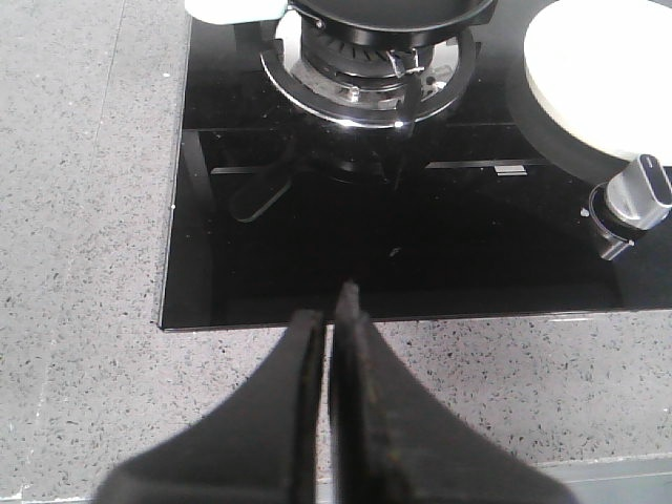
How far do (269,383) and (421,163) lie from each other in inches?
12.23

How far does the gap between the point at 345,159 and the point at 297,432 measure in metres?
0.31

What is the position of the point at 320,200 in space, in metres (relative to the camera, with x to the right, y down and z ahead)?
(-0.011, -0.020, 0.358)

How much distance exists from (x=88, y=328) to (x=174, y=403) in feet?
0.23

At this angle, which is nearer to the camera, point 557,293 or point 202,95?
point 557,293

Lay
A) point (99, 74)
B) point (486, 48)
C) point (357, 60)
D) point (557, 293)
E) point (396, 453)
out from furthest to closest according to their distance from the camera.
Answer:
point (486, 48)
point (99, 74)
point (357, 60)
point (557, 293)
point (396, 453)

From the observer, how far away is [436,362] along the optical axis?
12.09 inches

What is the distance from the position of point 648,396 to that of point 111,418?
30.5 cm

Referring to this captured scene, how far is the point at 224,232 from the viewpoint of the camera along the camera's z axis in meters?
0.34

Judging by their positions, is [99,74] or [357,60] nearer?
[357,60]

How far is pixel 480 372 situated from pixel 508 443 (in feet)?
0.13

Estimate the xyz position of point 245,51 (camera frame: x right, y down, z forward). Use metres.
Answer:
(-0.072, -0.139, 0.407)

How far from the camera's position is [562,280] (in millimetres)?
337

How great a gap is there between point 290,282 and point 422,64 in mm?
188

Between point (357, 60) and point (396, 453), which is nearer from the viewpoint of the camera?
point (396, 453)

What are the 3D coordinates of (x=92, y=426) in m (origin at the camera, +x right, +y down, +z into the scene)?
(-0.131, 0.106, 0.278)

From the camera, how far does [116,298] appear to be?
1.035ft

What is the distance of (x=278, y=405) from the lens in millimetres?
77

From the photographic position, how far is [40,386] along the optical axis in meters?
0.29

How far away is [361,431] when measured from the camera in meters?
0.08

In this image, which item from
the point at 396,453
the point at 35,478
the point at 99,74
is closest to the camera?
the point at 396,453

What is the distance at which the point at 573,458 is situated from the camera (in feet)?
0.93

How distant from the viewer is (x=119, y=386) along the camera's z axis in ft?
0.95
